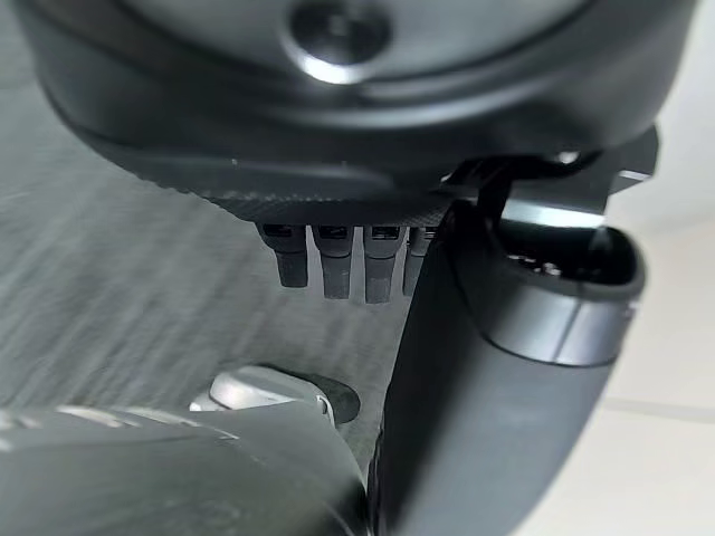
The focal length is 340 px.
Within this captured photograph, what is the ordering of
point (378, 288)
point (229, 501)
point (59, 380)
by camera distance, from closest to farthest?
point (229, 501) < point (378, 288) < point (59, 380)

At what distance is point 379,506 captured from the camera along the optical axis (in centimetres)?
8.9

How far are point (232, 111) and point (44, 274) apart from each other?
67.6cm

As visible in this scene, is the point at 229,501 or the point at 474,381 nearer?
the point at 474,381

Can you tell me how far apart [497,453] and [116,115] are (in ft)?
0.278

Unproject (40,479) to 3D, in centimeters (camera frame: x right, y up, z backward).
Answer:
(-7.3, -4.3, -7.3)

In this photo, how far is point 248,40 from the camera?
0.131ft

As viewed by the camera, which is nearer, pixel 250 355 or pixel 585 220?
pixel 585 220

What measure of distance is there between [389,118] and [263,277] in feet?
1.969

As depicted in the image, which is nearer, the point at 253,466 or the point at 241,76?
the point at 241,76

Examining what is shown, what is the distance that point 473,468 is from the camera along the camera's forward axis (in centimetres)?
6.7

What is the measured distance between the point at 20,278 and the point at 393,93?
2.322ft

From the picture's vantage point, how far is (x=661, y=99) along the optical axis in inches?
2.03

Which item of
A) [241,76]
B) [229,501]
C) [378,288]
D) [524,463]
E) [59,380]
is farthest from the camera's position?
[59,380]

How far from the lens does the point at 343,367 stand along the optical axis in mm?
635

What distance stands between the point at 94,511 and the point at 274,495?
1.72 inches

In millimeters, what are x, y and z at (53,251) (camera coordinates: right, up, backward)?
(-500, 50, -522)

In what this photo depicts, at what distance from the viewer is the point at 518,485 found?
68mm

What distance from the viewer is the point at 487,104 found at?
0.154 ft

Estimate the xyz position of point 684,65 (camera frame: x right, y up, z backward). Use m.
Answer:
(0.434, 0.306, -0.462)

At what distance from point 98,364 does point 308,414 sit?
0.547m

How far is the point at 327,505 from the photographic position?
0.103 metres

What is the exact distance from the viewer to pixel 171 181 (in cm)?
6.2
